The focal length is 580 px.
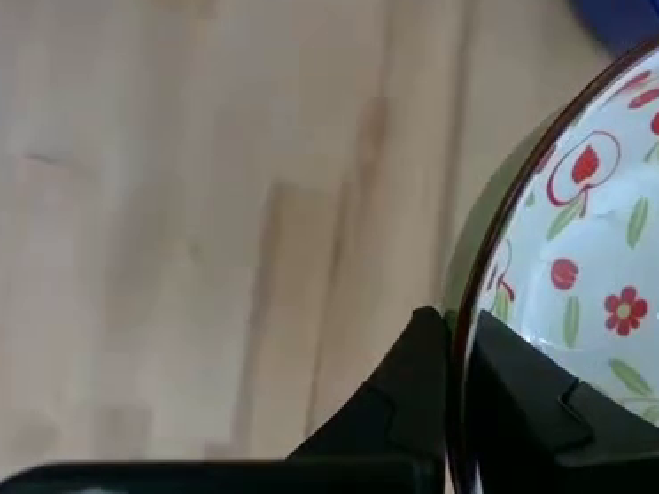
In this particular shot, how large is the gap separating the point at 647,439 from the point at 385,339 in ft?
1.035

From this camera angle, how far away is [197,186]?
332 mm

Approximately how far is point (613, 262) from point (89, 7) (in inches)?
11.50

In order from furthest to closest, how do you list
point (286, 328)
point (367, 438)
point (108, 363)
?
1. point (286, 328)
2. point (108, 363)
3. point (367, 438)

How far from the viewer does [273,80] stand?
34.1cm

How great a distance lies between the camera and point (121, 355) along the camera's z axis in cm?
32.5

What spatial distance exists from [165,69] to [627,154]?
267 millimetres

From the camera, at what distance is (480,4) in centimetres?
37.8

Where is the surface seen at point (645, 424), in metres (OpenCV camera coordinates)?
(0.035, 0.020, 0.060)

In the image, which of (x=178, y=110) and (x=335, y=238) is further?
(x=335, y=238)

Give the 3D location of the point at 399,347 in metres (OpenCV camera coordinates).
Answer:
(0.011, 0.015, 0.087)

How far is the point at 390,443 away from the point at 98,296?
0.948ft

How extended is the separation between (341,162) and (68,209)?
0.149 meters

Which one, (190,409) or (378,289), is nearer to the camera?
(190,409)

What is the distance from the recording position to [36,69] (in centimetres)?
30.7

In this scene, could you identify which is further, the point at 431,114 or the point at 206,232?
the point at 431,114

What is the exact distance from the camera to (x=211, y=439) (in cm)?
34.1

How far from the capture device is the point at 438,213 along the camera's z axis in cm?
37.7

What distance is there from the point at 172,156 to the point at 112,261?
64 millimetres

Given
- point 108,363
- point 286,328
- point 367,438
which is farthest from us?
point 286,328

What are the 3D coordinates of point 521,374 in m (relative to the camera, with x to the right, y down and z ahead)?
(0.026, 0.017, 0.075)

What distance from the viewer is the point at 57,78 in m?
0.310

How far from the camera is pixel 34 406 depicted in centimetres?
31.4
